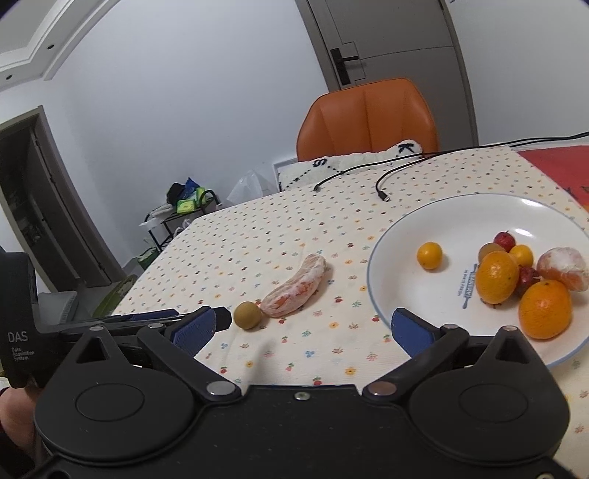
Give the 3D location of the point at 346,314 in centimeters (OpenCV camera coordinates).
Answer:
(3.8, 6.2, 23.5)

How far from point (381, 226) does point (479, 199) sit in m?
0.128

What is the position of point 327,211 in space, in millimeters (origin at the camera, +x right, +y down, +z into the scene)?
(38, -49, 422)

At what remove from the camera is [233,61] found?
4.700 feet

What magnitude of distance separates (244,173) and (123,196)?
126.7 centimetres

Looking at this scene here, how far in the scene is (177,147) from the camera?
5.932 feet

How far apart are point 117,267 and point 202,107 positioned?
1826 mm

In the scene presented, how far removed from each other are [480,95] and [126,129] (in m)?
2.519

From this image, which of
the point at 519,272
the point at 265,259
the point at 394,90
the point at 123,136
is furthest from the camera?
the point at 123,136

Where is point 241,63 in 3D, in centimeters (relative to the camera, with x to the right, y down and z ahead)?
(-38.4, -113.0, 143.6)

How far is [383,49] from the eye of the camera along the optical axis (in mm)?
1264

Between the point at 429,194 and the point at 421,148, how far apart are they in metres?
0.404

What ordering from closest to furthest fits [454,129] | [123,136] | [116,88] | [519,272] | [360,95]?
[519,272], [360,95], [454,129], [116,88], [123,136]

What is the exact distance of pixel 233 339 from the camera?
25.2 centimetres

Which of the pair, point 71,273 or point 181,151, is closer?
point 181,151

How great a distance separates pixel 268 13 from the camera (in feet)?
4.038

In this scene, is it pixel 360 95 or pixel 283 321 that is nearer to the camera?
pixel 283 321

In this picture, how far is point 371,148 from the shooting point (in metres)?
0.854

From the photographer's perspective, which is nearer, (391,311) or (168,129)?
(391,311)

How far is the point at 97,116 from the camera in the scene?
1.699 metres

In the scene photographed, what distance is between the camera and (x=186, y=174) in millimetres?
1915

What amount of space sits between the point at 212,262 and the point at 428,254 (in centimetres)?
30.6

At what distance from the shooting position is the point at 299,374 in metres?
0.197
